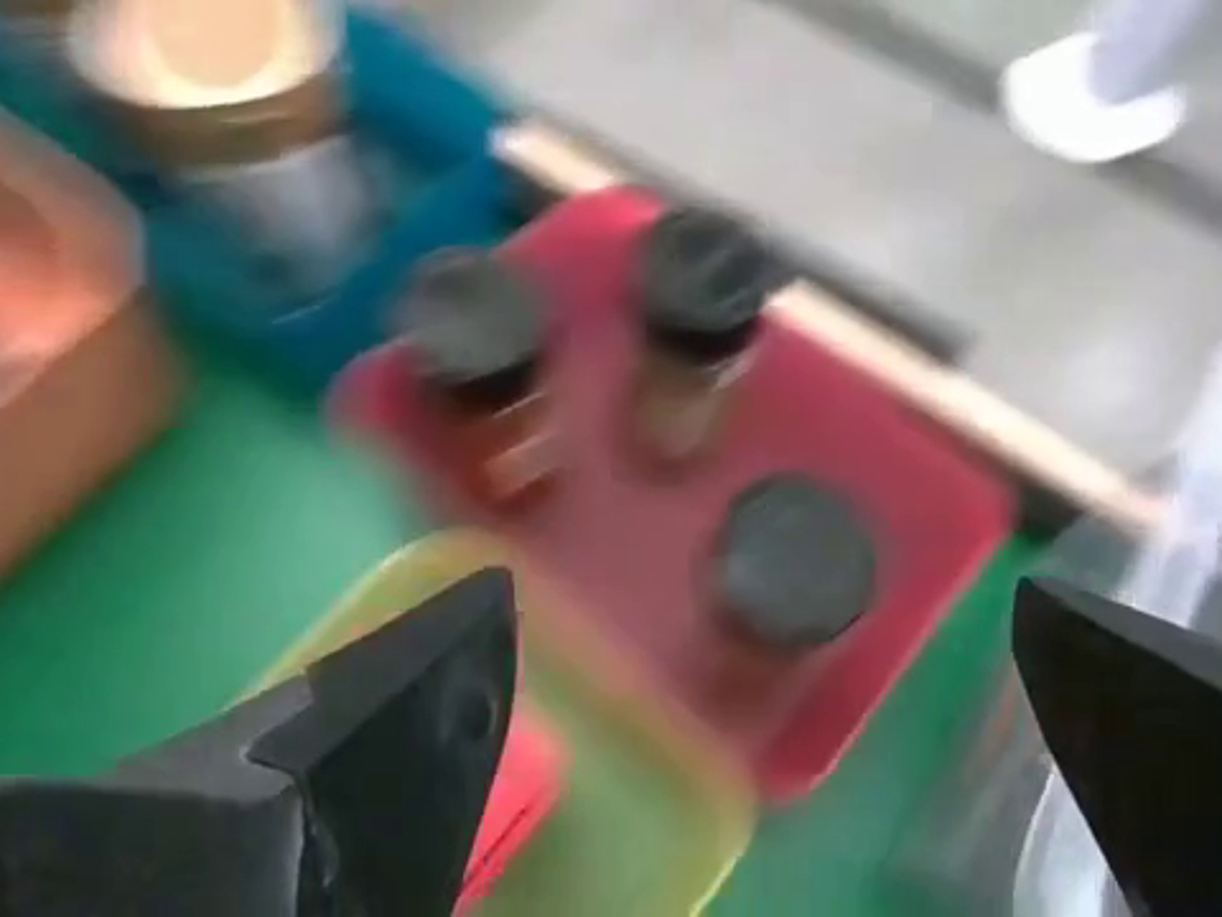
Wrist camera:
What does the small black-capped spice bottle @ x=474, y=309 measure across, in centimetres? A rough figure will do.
3 cm
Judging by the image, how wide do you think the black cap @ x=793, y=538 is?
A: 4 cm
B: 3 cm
A
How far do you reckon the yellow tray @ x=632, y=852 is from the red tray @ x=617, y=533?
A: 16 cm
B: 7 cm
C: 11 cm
C
